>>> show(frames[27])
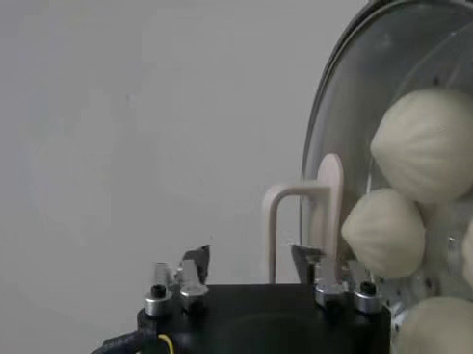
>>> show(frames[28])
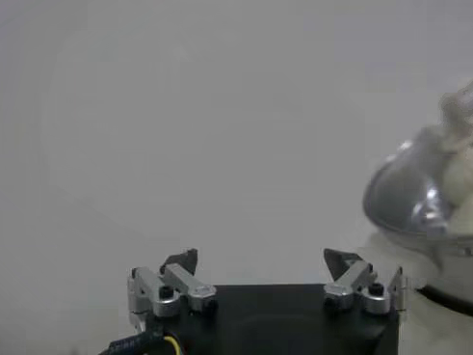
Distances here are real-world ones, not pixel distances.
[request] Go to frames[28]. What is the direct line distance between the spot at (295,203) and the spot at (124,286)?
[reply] About 37.8 cm.
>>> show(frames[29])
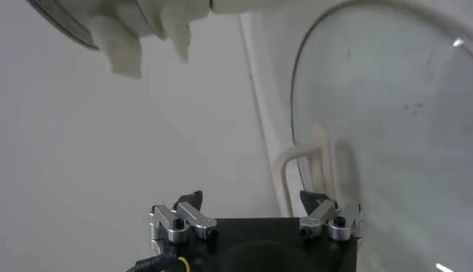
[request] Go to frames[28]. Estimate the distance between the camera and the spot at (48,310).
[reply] It's 64.3 cm away.
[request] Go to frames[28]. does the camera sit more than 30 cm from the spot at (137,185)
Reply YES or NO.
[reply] YES
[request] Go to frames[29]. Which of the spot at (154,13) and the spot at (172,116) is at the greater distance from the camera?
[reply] The spot at (172,116) is deeper.
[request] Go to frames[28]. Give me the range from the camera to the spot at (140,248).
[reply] Maybe 62.2 cm.
